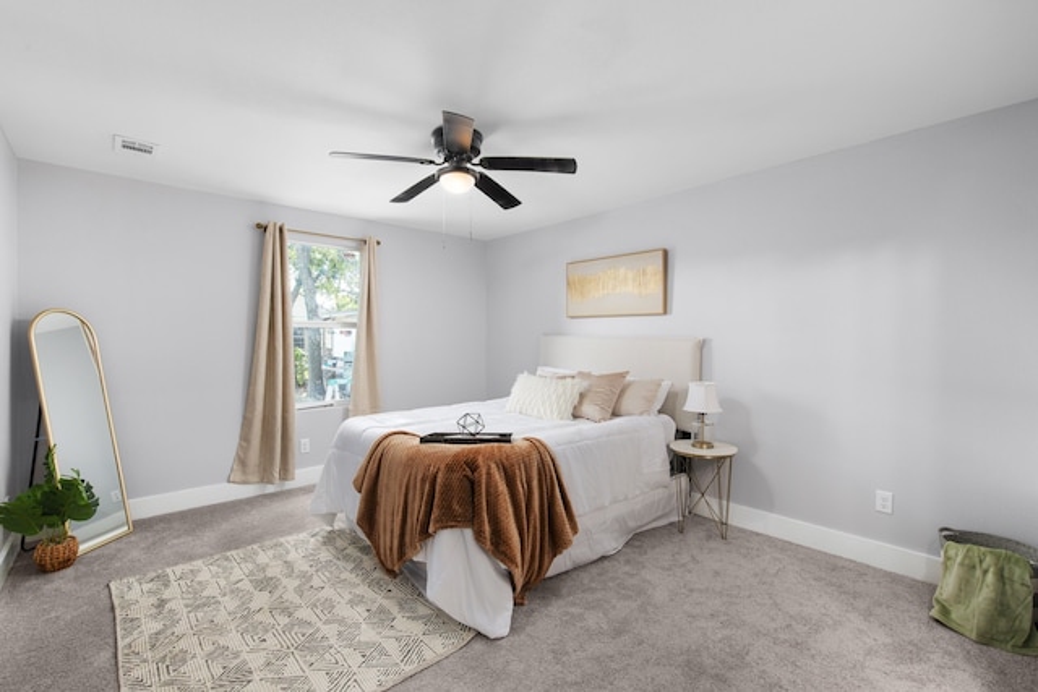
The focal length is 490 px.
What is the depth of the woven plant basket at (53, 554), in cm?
271.1
